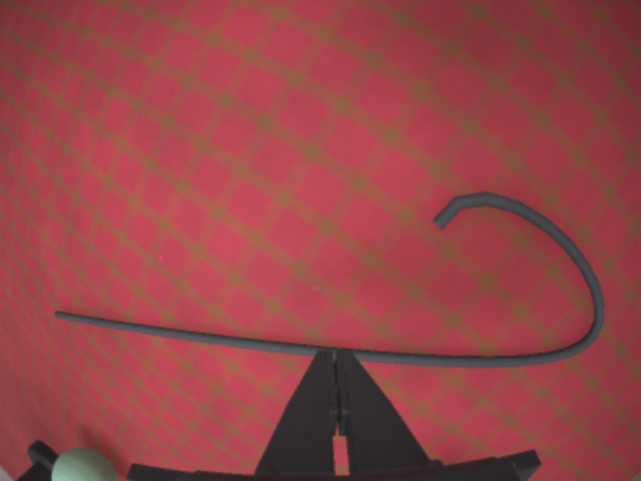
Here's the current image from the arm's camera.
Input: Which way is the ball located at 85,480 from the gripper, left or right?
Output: Should be left.
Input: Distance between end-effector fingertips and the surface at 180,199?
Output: Roughly 4.0 inches.
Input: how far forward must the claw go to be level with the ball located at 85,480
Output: Around 0.7 inches to go.
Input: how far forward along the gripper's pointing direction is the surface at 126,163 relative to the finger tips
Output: The surface at 126,163 is 3.1 inches ahead.
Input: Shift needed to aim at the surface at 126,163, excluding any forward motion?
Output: Go 4.0 inches to the left and 2.2 inches up.
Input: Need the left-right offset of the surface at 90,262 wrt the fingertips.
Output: Something like 5.5 inches to the left.
